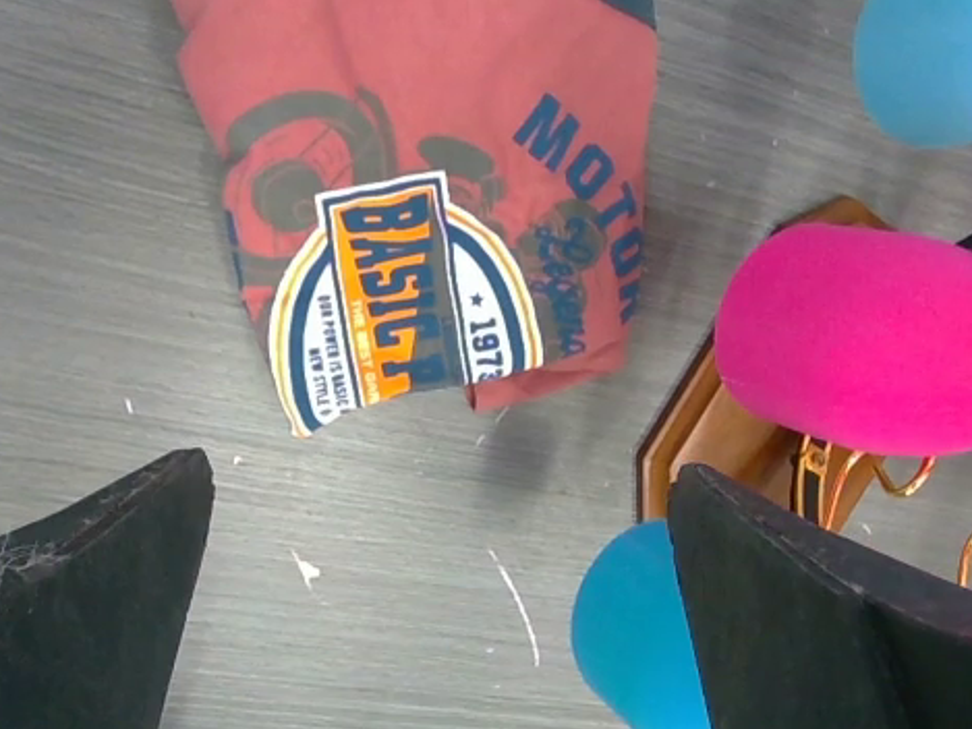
Advance the TCP 47 cm along its approach direction: would it remain short of the red cloth at [419, 56]?

no

Quick one: is the red cloth at [419, 56] leftward of the tool tip?

yes

